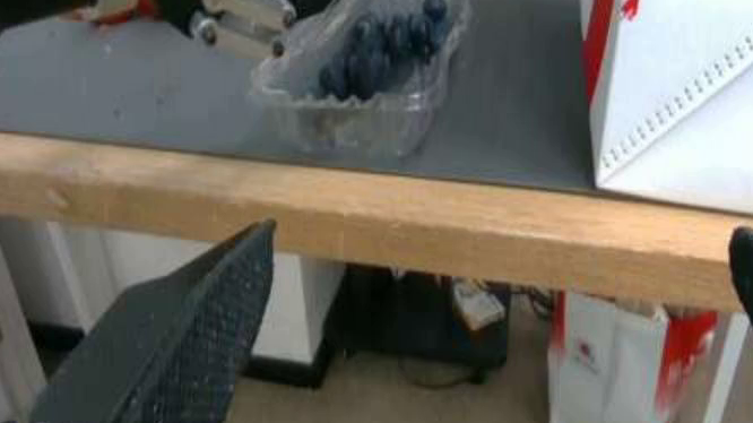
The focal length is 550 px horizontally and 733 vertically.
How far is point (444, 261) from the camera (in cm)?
27.7
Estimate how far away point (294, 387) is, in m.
1.292
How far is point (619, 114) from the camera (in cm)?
27.0
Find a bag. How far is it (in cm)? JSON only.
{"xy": [620, 361], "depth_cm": 105.6}
